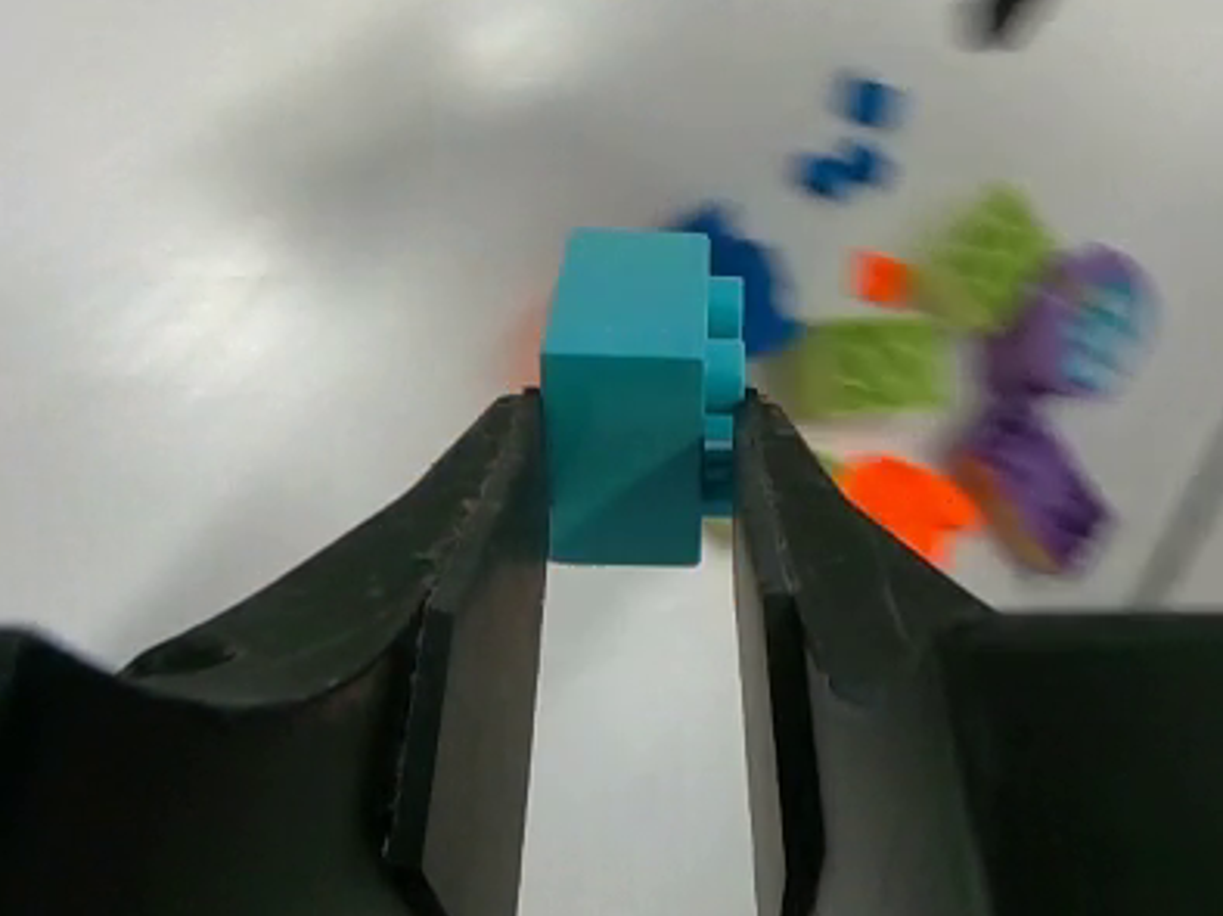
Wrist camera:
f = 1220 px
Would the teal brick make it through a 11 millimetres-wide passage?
No.
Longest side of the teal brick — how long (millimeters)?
43
